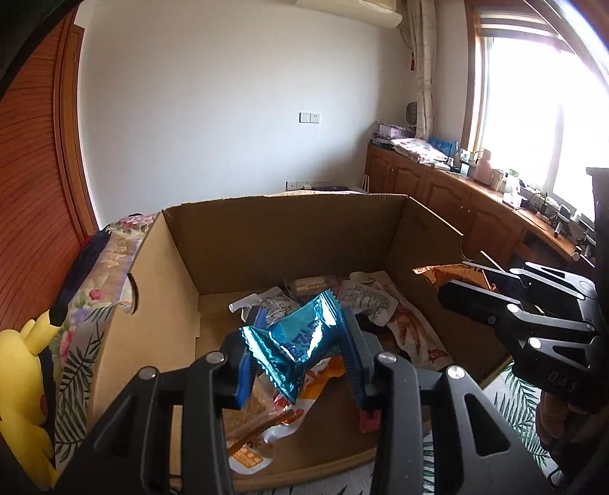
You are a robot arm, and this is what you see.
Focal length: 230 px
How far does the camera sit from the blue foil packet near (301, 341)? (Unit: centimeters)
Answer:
9.9cm, roughly.
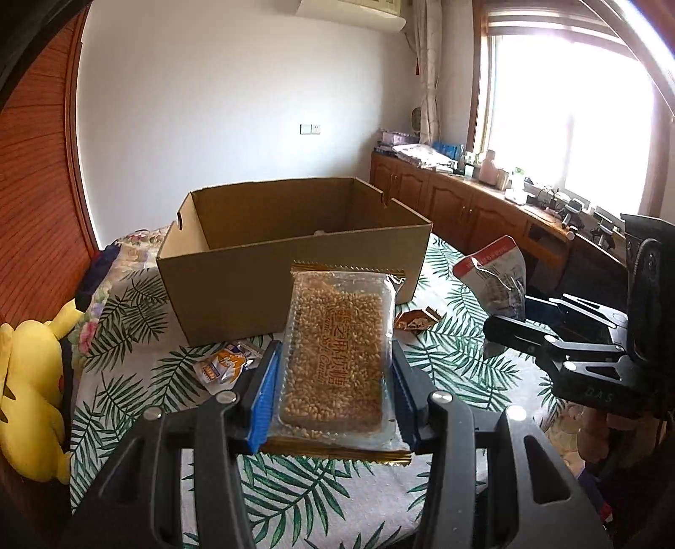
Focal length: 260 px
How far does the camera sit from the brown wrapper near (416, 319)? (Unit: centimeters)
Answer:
31.1cm, roughly.
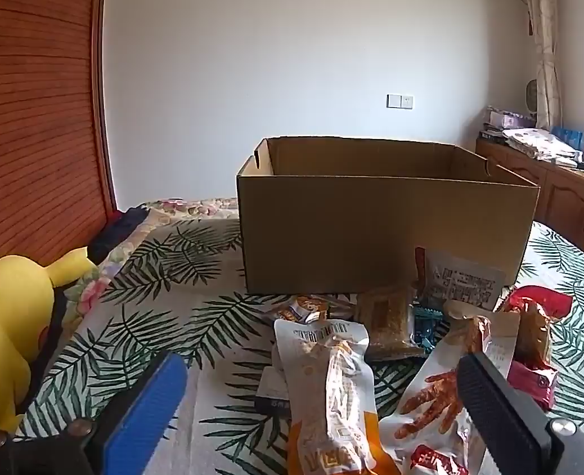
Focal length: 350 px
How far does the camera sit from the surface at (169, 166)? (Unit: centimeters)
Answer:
213.2cm, roughly.
